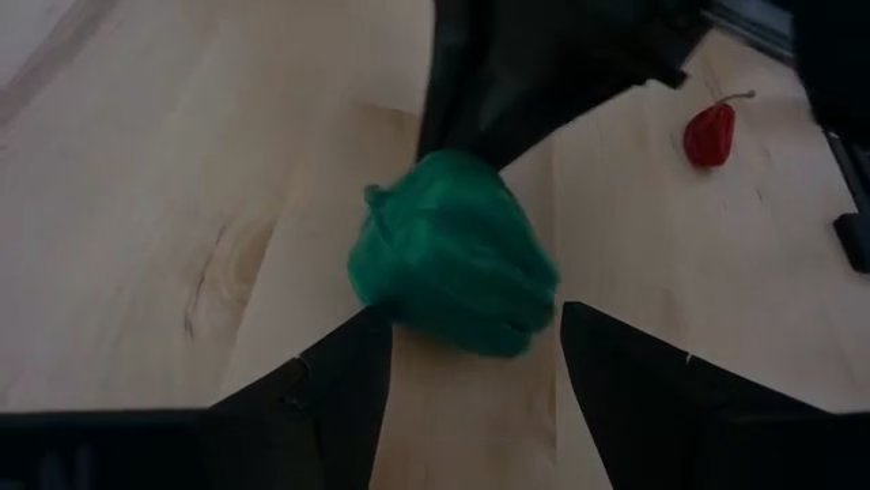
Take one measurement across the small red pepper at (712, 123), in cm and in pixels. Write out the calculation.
Actual size ≈ 1.7 cm
Edges: (695, 116), (732, 132)
Apparent size = √((732 - 695)² + (132 - 116)²) = 40 px
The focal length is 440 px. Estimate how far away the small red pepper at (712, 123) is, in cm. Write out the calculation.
Depth = focal length × actual size / apparent size = 440 × 1.7 / 40 = 18.7 cm
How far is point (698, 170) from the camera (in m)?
0.20
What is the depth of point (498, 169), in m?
0.13
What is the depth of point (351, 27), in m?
0.20
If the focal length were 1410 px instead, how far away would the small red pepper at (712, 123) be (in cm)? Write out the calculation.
Depth = focal length × actual size / apparent size = 1410 × 1.7 / 40 = 59.9 cm
